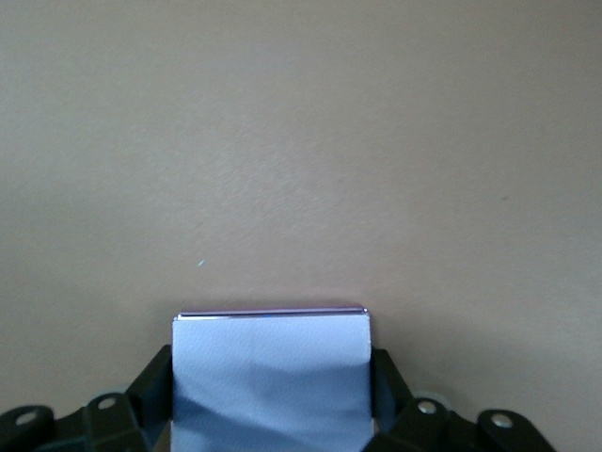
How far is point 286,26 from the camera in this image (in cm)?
16.6

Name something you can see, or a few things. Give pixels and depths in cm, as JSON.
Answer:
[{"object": "pale lavender-white phone", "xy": [271, 378], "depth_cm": 13.6}]

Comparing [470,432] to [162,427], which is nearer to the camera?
[470,432]

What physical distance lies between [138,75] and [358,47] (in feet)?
0.331

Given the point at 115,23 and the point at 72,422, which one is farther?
the point at 115,23

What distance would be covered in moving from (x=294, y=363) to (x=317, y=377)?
0.010 metres

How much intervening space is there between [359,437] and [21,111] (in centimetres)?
20.2

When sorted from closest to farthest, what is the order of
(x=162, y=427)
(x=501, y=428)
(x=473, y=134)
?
(x=501, y=428)
(x=162, y=427)
(x=473, y=134)

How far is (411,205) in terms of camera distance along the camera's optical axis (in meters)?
0.155

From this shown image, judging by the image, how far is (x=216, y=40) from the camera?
0.166m

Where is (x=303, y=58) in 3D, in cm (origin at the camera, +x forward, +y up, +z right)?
(16.4, 7.6, 0.0)

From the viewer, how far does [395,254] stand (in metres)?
0.153

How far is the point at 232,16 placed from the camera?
0.167 metres

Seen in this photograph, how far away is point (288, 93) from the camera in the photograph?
0.162 m

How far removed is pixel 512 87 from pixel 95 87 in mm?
188

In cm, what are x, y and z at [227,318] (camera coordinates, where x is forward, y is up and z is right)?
(13.7, -3.4, -2.9)

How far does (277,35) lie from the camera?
16.5cm

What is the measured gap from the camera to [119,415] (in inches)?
4.09
